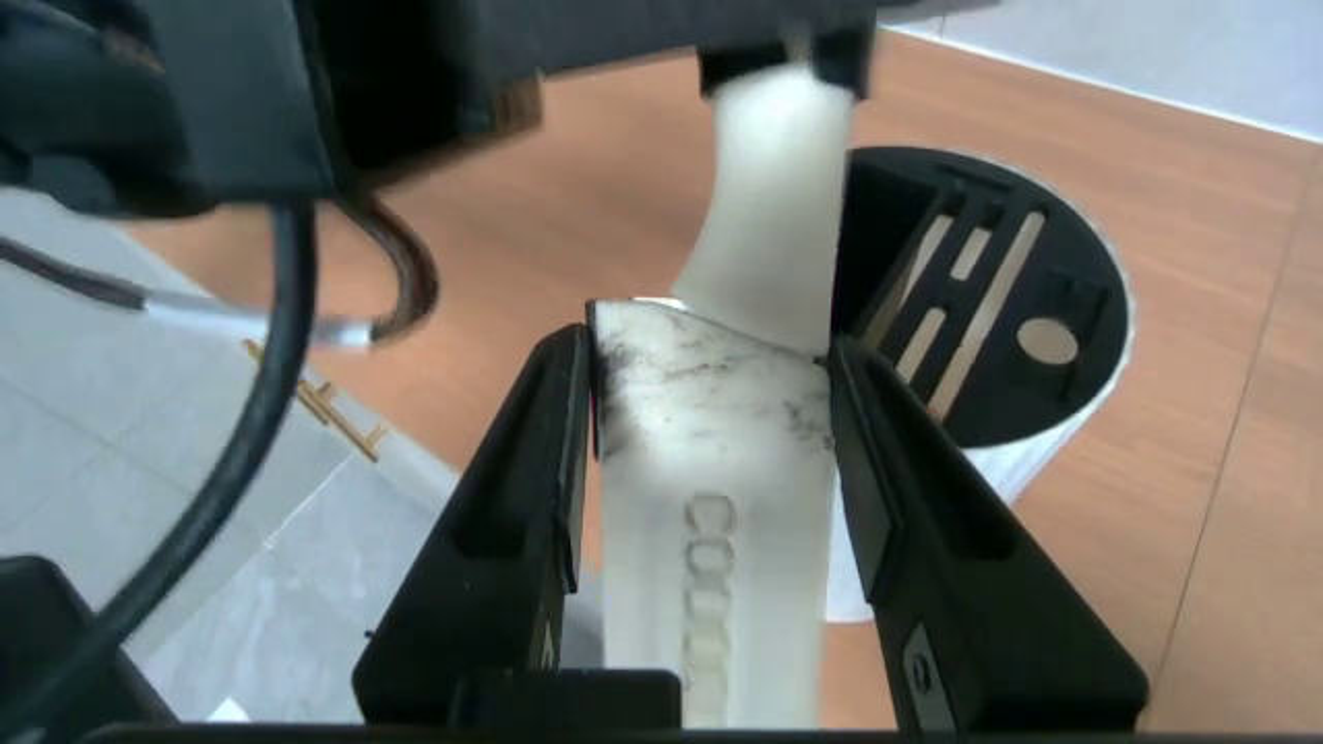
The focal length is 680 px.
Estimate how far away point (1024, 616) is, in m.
0.07
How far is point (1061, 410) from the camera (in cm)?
20.8
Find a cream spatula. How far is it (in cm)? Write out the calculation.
Pixel: (714, 414)
Opposite edges: (604, 378), (829, 388)
Apparent size = √((829 - 604)² + (388 - 378)²) = 225 px
True size ≈ 3.9 cm
Depth = focal length · true size / apparent size = 680 · 3.9 / 225 = 11.8 cm
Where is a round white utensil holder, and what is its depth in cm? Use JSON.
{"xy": [1013, 308], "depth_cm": 22.7}
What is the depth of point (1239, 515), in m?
0.38
